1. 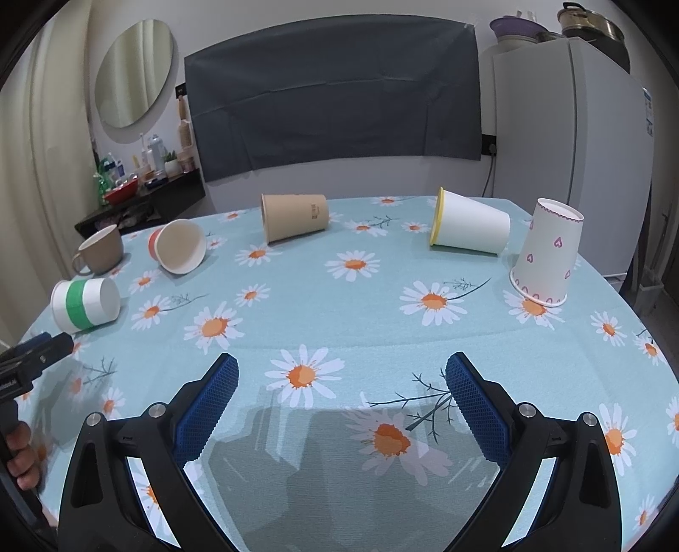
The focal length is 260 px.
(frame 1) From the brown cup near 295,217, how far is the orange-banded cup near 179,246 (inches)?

~6.5 inches

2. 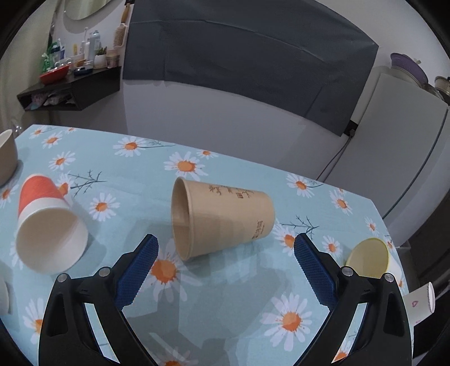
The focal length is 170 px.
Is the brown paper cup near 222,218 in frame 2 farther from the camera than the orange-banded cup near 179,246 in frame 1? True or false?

false

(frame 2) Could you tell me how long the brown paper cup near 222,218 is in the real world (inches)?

~3.9 inches

